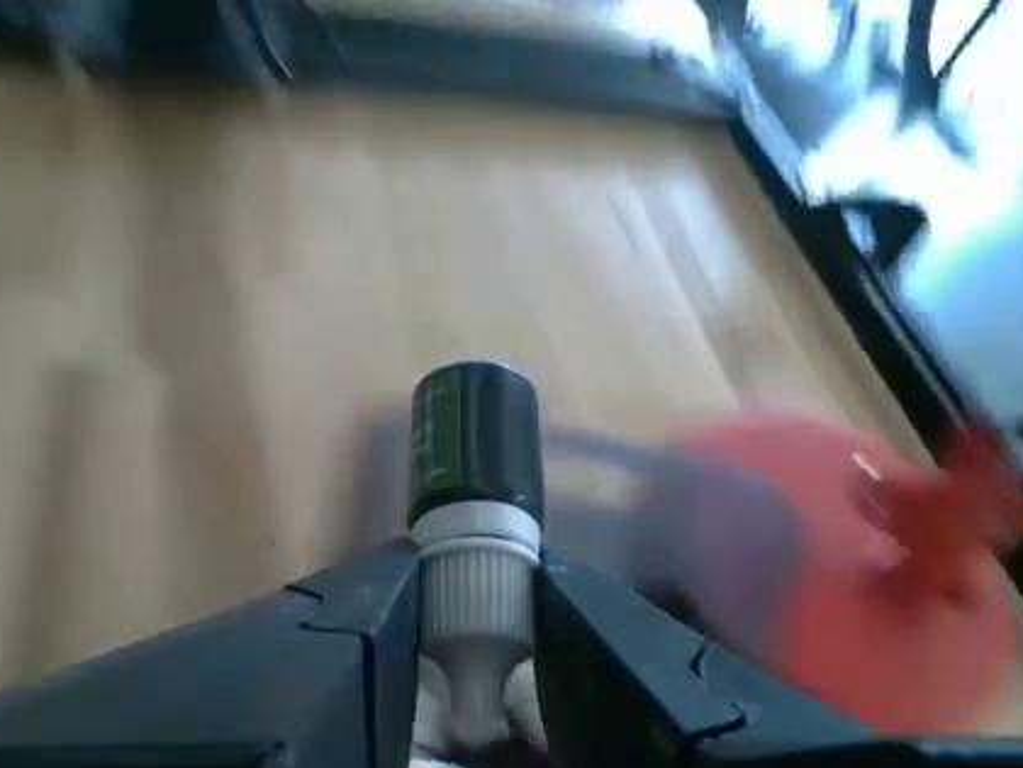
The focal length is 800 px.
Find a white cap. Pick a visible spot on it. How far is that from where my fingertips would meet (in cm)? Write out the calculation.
Where the fingertips would meet: at (481, 578), depth: about 10.9 cm
White cap: at (476, 593), depth: about 9.2 cm
Ahead = object depth - fingertip depth = 9.2 - 10.9 = -1.7 cm
Right of the fingertips: about -0.2 cm
Down from the fingertips: about -0.1 cm
Total distance = sqrt(ahead^2 + right^2 + down^2) = sqrt((-1.7)^2 + (-0.2)^2 + (-0.1)^2) = 1.7 cm
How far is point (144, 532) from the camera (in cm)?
28.3
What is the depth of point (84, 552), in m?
0.274
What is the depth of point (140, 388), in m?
0.322
